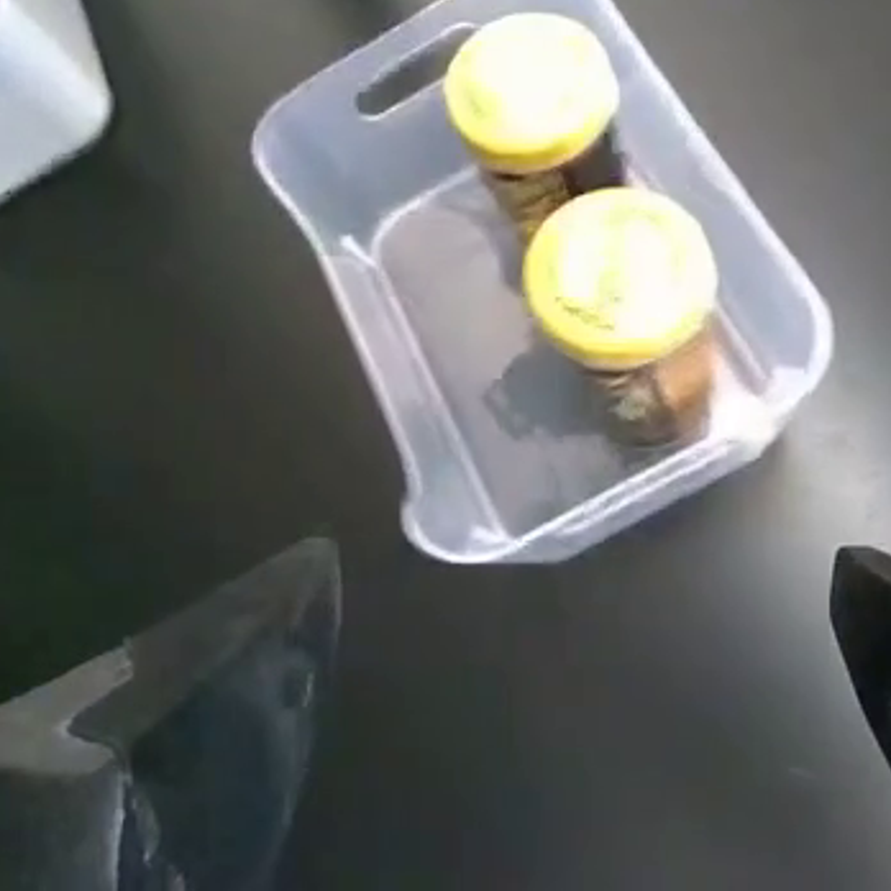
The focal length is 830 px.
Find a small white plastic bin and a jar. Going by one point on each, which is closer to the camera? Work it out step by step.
Small white plastic bin: at (528, 485), depth: about 33.2 cm
Jar: at (618, 259), depth: about 22.3 cm
Depths: 22.3 < 33.2
Closer to the camera: jar
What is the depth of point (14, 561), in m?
0.386
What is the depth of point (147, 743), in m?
0.062
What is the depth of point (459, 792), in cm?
30.8
